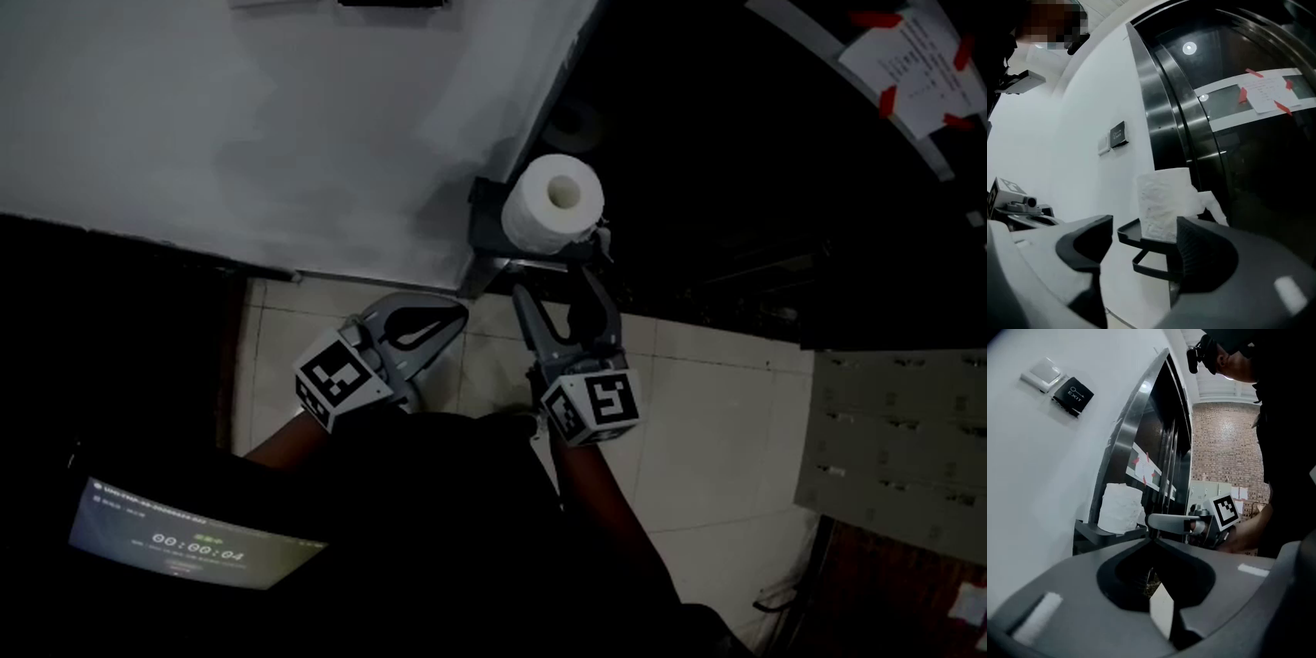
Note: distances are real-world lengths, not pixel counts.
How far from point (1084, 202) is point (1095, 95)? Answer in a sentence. It comes to 28.8 in.
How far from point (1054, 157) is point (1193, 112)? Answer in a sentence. It comes to 59.5 in.
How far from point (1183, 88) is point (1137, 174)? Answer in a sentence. It comes to 19.5 in.
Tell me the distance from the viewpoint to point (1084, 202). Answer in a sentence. It's roughly 18.9 in from the lens.
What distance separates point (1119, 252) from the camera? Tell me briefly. Around 12.1 in.
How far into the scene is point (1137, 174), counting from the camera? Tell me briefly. Looks like 12.6 in.
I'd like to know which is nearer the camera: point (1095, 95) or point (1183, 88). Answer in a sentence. Point (1183, 88) is the nearer one.
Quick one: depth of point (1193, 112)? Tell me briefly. 16.2 in, roughly.
